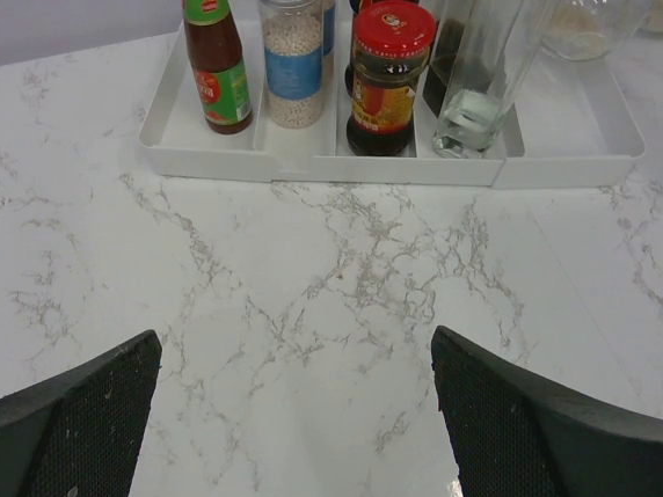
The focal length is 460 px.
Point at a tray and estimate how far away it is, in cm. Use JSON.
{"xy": [572, 133], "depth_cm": 48.5}
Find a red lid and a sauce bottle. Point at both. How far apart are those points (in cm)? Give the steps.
Red lid: at (393, 28), depth ≈ 36.2 cm
Sauce bottle: at (213, 41), depth ≈ 40.6 cm
Gap across the image ≈ 15.3 cm
Depth gap = 40.6 - 36.2 = 4.4 cm
Distance = √(gap across the image² + depth gap²) = √(15.3² + 4.4²) = 15.9 cm
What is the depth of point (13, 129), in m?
0.526
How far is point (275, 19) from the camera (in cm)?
39.2
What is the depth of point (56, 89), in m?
0.555
